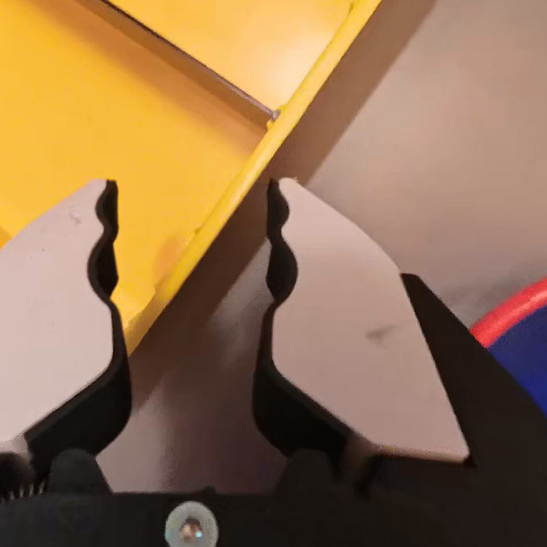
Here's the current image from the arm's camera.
Query: Judging by depth only, is the spot at (412, 213) nearer to the viewer than the spot at (474, 408)?
Result: No
Query: Can you estimate how far the spot at (90, 296) is from the spot at (158, 451)?
Result: 7.9in
Query: Can you tell how far the spot at (512, 6) is from the camera?
Result: 8.3in
Query: which of the spot at (158, 451) and the spot at (523, 143) does the camera see from farther away
Result: The spot at (158, 451)
Query: In this photo, does the spot at (90, 296) lie less than 2.1in from the point the shot was taken from?
Result: No
Query: Depth reading at the spot at (201, 208)?
Result: 9.1in
Query: What distance is there between the spot at (523, 143) and the spot at (474, 408)?
Result: 7.1in
